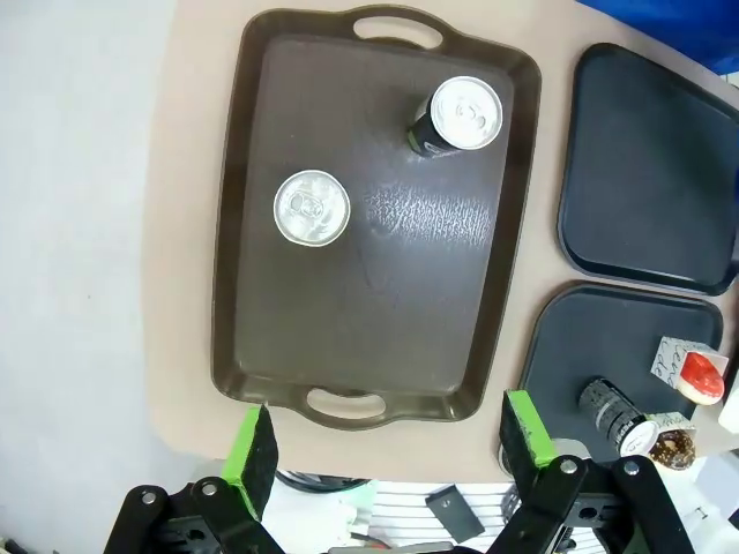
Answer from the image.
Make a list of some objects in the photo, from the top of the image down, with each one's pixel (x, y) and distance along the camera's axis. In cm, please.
1. soda can: [464, 112]; 26.5 cm
2. black tray: [648, 194]; 40.5 cm
3. soda can: [311, 209]; 27.6 cm
4. brown serving tray: [398, 316]; 42.4 cm
5. black tray: [587, 331]; 44.2 cm
6. red and white pastry: [700, 382]; 38.5 cm
7. soda can: [631, 433]; 35.1 cm
8. chocolate donut: [672, 449]; 42.3 cm
9. dark gray rectangular object: [447, 504]; 66.9 cm

